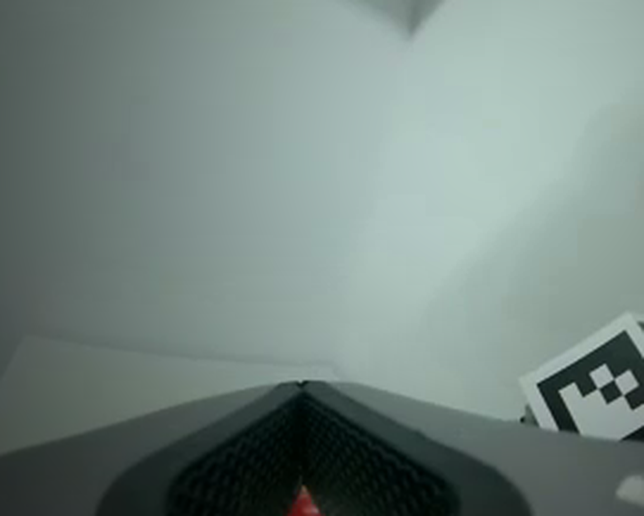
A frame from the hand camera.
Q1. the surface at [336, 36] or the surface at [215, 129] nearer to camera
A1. the surface at [215, 129]

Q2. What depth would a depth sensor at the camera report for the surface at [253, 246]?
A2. roughly 0.680 m

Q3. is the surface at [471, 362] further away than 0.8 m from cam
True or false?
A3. false

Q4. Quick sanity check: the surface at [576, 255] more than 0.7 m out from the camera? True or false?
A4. false

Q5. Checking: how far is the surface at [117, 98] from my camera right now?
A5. roughly 0.504 m

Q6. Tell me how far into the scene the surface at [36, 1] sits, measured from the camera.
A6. roughly 0.395 m

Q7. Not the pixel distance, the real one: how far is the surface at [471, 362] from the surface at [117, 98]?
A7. roughly 0.729 m

